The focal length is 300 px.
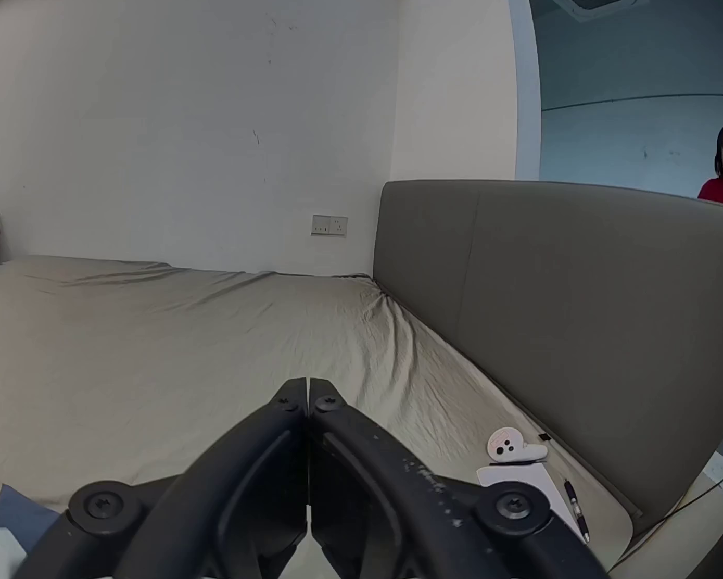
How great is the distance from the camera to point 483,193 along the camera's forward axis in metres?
0.740

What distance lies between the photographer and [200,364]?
0.612m

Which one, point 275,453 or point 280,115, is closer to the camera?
point 275,453

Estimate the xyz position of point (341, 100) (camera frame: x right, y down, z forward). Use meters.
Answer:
(-0.070, -0.915, 1.243)

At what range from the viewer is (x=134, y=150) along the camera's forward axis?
99.3cm

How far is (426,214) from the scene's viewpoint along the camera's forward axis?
40.21 inches

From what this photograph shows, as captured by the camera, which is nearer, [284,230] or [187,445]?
[187,445]

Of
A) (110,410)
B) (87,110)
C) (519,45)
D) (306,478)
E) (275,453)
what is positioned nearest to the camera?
(275,453)

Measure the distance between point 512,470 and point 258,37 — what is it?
1798 millimetres

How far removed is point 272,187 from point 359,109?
593 millimetres

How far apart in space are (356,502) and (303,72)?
5.088 feet

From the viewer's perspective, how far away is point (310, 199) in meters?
1.358

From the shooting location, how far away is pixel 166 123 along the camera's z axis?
3.310 ft

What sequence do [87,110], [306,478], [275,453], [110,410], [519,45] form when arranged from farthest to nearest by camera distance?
[87,110], [519,45], [110,410], [306,478], [275,453]

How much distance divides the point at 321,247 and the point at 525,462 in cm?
124.7

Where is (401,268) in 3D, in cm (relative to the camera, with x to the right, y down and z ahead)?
(16.7, -8.2, 121.7)

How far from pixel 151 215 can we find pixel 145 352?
34.66 inches

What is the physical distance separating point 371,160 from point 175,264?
43.82 inches

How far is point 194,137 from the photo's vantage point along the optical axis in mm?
1080

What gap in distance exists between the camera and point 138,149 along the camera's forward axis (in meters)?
1.000

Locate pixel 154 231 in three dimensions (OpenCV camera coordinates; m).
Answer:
(-0.984, -0.259, 1.157)

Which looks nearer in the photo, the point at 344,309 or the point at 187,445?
the point at 187,445

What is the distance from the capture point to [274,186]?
4.205ft
